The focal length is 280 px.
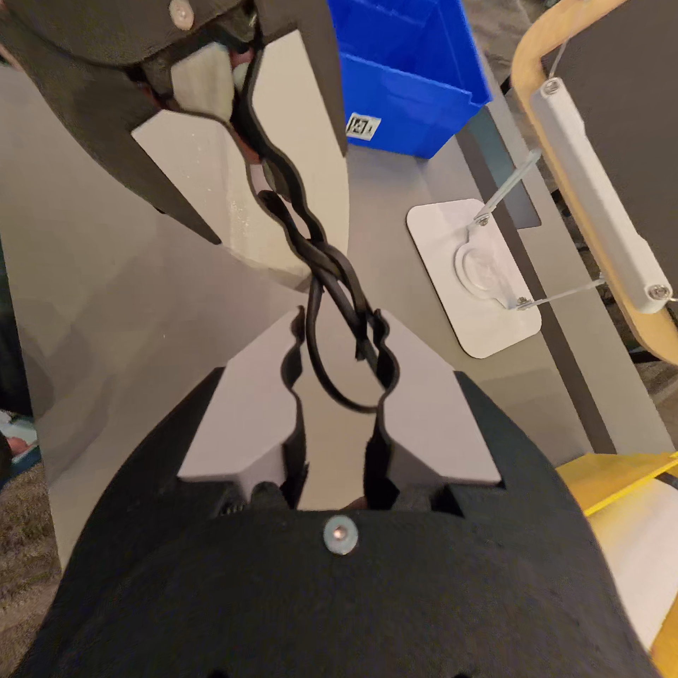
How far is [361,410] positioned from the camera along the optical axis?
202 millimetres

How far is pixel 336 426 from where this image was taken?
28.7 centimetres

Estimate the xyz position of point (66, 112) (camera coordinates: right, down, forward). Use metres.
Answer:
(-0.078, -0.065, 0.082)

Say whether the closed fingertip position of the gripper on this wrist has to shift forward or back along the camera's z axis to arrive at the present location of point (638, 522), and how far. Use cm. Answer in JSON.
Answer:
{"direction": "forward", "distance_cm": 11.4}

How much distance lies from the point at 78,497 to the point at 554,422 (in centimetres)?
51.8

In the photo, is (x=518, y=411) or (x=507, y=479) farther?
(x=518, y=411)

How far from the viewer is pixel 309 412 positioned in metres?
0.281

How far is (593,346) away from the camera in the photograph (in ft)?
1.505

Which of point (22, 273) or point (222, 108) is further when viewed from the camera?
point (22, 273)

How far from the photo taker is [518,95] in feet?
0.868

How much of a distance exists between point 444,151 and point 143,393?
20.77 inches

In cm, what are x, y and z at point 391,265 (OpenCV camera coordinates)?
(6.7, -9.4, 36.3)

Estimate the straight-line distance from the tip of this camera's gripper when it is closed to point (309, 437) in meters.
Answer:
0.168

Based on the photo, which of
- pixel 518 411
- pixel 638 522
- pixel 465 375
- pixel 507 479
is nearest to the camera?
pixel 507 479

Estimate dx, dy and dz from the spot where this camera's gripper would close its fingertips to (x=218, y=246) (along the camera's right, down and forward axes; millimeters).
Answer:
(-124, -80, 139)

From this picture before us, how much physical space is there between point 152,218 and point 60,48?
23.1 cm

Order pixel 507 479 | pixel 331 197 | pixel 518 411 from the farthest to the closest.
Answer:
1. pixel 518 411
2. pixel 331 197
3. pixel 507 479

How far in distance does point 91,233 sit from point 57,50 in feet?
0.759

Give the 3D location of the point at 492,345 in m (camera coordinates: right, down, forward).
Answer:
(0.206, 0.008, 0.382)

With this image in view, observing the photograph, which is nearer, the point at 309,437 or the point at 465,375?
the point at 465,375

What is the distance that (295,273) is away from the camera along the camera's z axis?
0.132m

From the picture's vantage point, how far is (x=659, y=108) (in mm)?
222

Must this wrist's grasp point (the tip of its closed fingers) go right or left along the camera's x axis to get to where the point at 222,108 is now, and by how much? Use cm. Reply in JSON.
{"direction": "left", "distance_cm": 4.5}

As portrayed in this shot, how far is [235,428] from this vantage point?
7.3cm

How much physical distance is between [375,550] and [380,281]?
324 mm

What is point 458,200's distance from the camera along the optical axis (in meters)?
0.433

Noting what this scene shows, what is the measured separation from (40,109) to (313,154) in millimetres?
339
